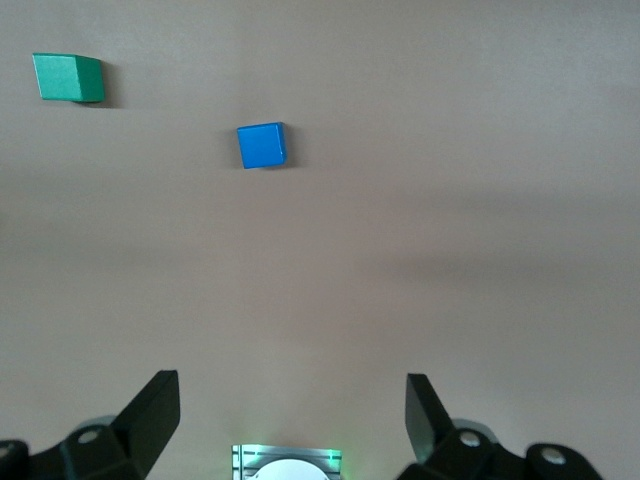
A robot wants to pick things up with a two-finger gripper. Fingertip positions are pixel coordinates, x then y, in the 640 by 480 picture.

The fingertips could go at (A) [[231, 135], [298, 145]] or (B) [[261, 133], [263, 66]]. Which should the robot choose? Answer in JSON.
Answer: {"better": "A", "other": "finger_hits_object"}

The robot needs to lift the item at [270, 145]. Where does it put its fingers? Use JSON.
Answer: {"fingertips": [[236, 148], [293, 140]]}

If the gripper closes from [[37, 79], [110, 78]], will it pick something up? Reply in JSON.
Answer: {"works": true}

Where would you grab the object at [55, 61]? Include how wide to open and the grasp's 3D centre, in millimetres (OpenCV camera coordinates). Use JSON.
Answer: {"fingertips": [[63, 110], [87, 46]], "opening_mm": 83, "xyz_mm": [-299, -196, 463]}

